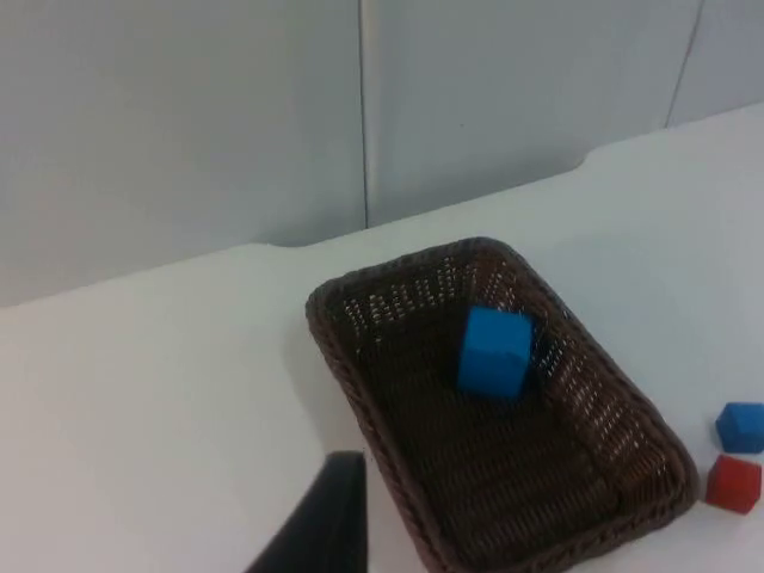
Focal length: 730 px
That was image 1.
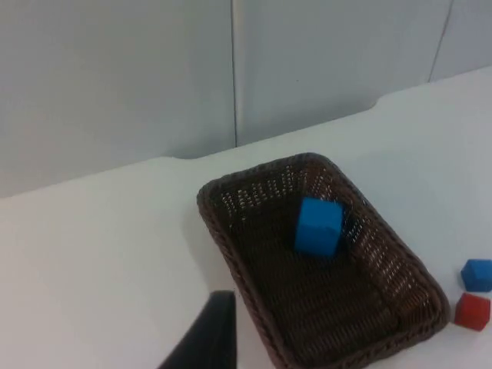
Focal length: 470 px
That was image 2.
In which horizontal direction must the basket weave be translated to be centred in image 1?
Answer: Left.
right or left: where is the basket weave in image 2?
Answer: Right.
